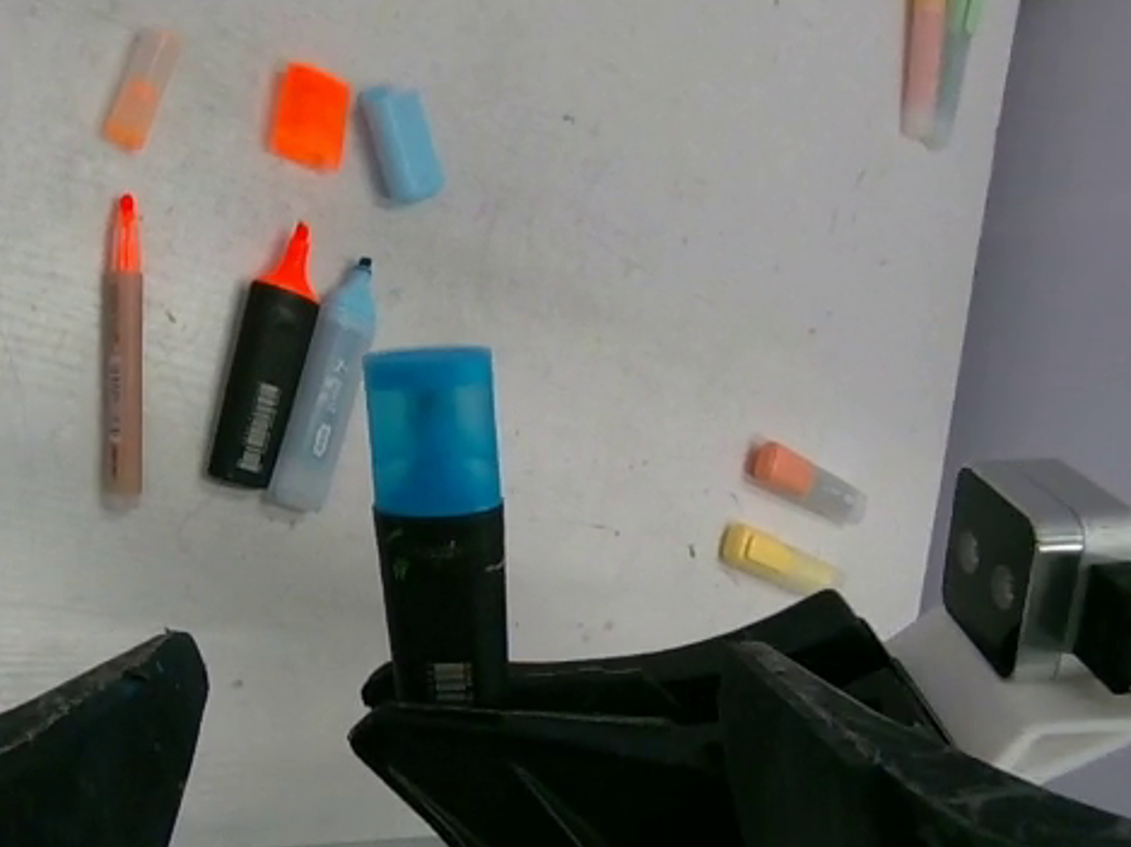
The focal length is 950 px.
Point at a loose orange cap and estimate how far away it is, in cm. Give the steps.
Pixel: (309, 112)
Opposite edges: (302, 166), (317, 65)
Size in the image = √((317 − 302)² + (166 − 65)²) = 102 px
Real size ≈ 3.6 cm
Depth = focal length × real size ÷ size in the image = 950 × 3.6 ÷ 102 = 33.5 cm
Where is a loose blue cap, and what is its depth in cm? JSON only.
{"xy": [401, 143], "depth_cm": 36.8}
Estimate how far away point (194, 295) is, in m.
0.342
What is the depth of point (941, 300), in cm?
67.2
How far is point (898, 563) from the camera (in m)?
0.676
